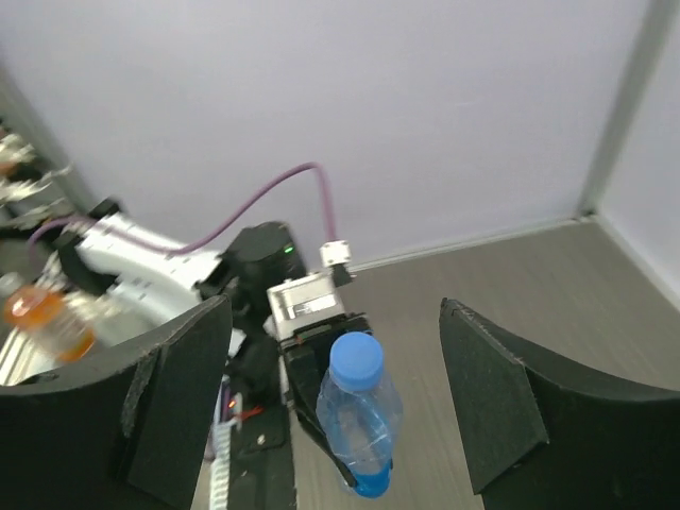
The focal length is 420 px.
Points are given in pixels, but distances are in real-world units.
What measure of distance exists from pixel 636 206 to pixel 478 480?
0.914 metres

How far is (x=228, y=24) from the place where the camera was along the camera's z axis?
0.599m

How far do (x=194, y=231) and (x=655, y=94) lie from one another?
889mm

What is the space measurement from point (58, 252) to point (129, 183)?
0.290m

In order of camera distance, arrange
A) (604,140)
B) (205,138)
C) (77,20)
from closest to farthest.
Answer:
(77,20) < (205,138) < (604,140)

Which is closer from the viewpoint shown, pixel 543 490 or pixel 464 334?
pixel 543 490

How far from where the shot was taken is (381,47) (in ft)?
2.142

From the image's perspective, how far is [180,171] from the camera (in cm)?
74.9

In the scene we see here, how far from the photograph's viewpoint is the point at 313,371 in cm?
33.3

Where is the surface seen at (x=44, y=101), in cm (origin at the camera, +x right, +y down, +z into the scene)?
(-45.6, -23.4, 63.1)

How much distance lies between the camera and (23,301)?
720 mm

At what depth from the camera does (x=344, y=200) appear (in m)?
0.852

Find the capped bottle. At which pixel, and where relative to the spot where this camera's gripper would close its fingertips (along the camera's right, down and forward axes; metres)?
(361,425), offset (0.016, 0.094, 0.121)

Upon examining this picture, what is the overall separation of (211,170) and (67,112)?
0.235 meters

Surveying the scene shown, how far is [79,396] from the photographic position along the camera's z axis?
62 mm

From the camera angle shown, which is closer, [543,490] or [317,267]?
[543,490]

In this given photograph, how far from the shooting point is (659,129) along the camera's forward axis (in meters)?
0.731

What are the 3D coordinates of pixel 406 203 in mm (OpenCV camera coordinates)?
(137, -108, 882)
